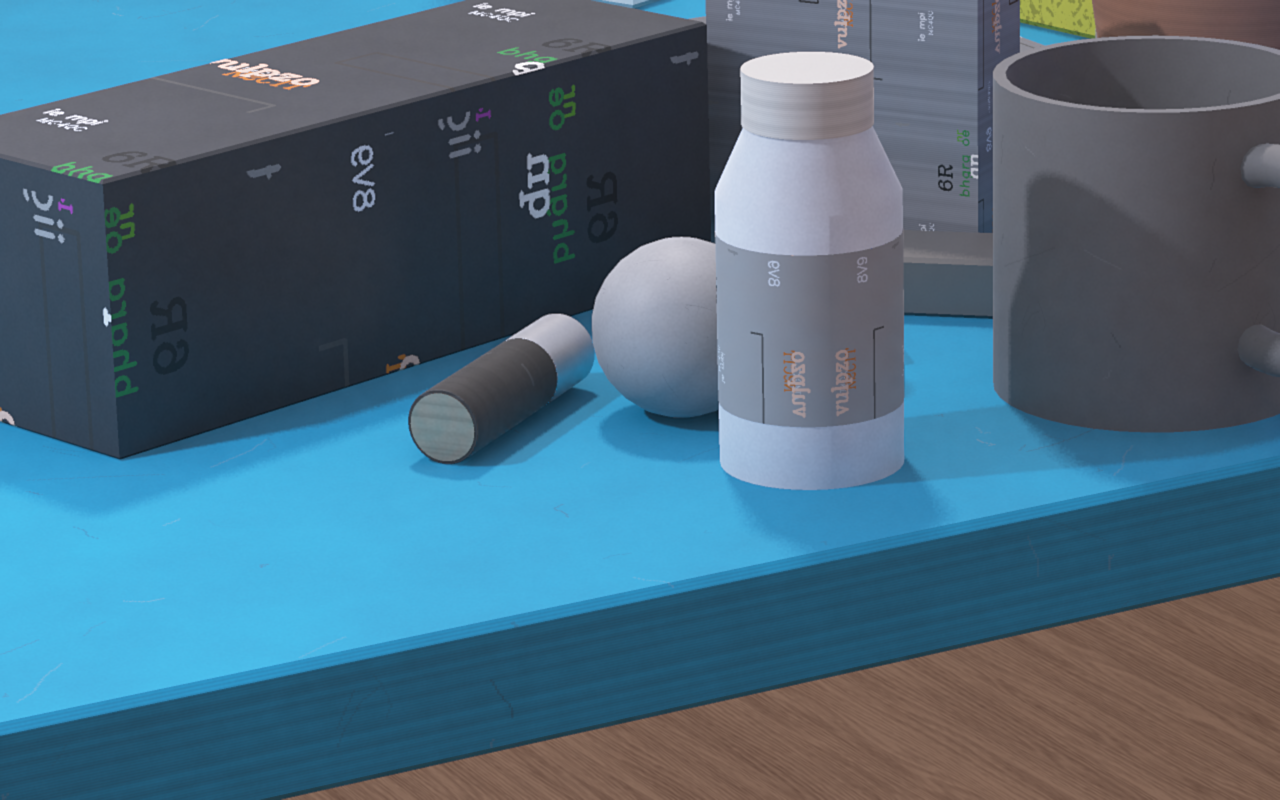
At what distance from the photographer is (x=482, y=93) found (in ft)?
3.762

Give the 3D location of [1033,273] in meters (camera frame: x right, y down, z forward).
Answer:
(0.093, -0.030, 1.089)

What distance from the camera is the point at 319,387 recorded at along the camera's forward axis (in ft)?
3.693

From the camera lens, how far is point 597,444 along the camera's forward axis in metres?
1.087

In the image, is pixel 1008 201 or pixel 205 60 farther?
pixel 205 60

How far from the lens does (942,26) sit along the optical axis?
46.73 inches

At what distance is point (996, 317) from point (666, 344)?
85 mm

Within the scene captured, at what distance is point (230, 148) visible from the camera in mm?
1090

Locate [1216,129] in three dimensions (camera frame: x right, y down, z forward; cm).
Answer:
(13.3, -6.2, 106.4)

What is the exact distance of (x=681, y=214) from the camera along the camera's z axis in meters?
1.209

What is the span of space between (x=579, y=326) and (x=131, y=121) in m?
0.119

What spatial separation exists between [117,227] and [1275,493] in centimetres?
27.4

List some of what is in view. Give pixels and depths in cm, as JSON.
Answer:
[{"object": "battery", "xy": [500, 389], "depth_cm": 108.2}, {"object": "bottle", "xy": [809, 281], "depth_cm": 103.7}]

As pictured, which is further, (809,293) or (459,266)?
(459,266)

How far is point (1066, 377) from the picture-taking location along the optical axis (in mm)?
1089

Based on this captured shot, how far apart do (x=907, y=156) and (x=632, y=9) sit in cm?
8.3

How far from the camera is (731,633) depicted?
3.295 ft

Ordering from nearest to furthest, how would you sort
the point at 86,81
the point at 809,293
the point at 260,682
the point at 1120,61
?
the point at 260,682, the point at 809,293, the point at 1120,61, the point at 86,81
